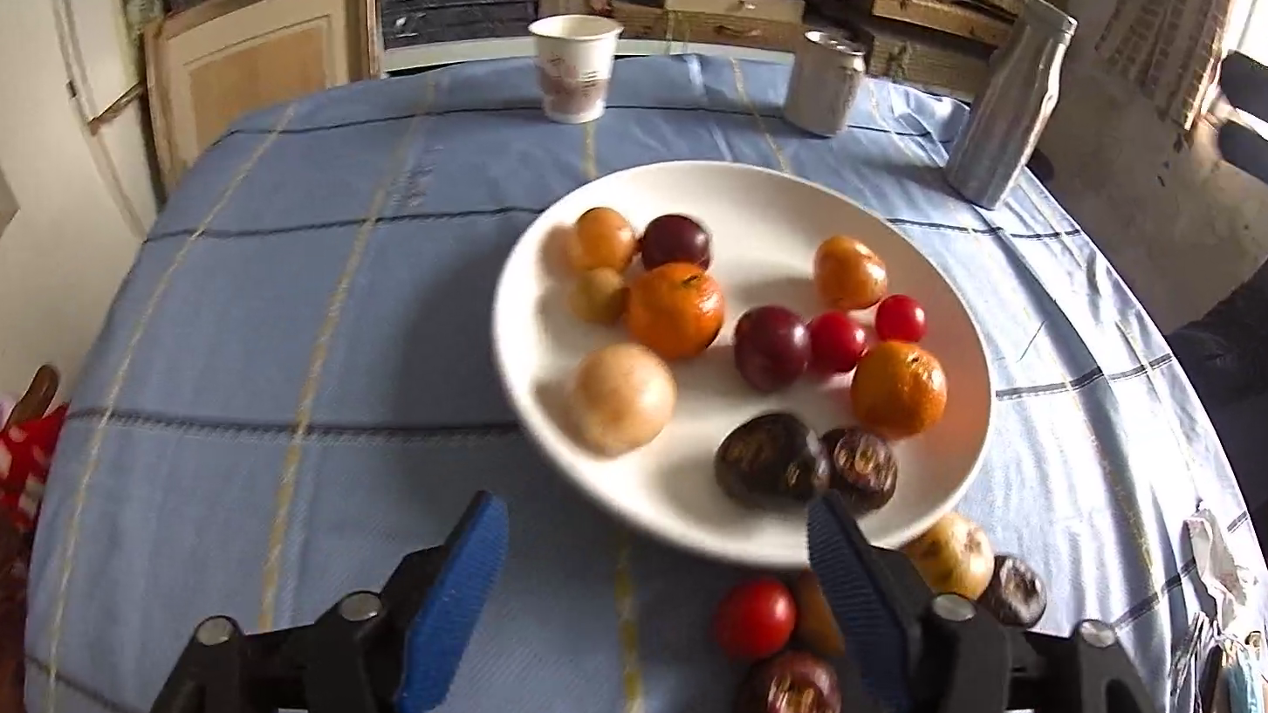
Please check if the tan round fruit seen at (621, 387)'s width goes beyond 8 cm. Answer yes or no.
No.

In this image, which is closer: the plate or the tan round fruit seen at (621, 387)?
tan round fruit

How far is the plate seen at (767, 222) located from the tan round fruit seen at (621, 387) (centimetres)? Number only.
17.9

